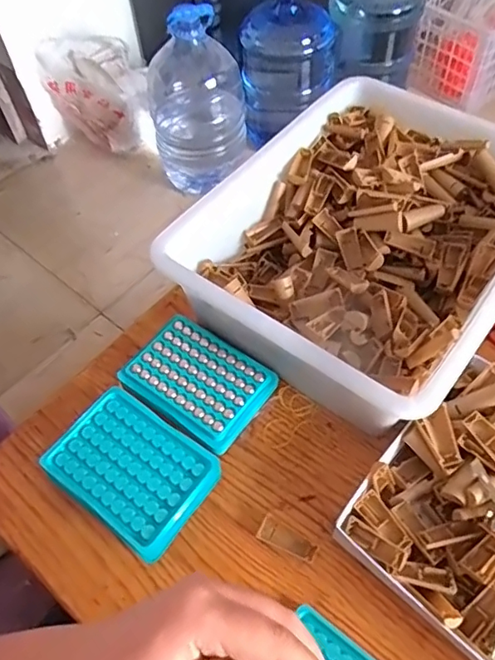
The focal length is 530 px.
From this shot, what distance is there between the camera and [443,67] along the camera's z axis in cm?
164.8

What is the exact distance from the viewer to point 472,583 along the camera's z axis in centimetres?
40.2

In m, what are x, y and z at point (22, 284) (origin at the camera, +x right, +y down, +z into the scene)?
(-0.567, -0.114, 1.329)

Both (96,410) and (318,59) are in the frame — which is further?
(318,59)

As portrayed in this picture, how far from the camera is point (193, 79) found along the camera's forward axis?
1.242 m

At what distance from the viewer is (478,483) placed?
42.3 centimetres

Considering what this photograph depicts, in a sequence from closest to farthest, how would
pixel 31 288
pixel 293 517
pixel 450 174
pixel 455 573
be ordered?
pixel 455 573 → pixel 293 517 → pixel 450 174 → pixel 31 288

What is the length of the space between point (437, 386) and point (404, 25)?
1399mm

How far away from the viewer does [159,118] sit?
1.406 meters

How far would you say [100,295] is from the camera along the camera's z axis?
4.580 ft

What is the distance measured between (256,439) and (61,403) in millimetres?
202

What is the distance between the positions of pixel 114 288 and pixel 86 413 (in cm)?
96.5

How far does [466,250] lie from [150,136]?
4.052ft

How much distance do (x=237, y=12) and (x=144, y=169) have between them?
568 mm

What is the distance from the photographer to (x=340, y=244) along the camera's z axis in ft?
1.826

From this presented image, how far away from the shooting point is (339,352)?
0.457 m

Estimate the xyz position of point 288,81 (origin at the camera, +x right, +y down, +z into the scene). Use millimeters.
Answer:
(113, -681, 1452)

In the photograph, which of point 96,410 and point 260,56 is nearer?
point 96,410

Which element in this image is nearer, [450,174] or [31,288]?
[450,174]

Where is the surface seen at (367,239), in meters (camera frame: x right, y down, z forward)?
(0.125, -0.094, 0.552)

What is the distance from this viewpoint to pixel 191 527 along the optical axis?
17.92 inches

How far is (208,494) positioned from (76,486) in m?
0.113

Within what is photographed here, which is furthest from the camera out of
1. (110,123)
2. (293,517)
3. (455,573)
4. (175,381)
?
(110,123)
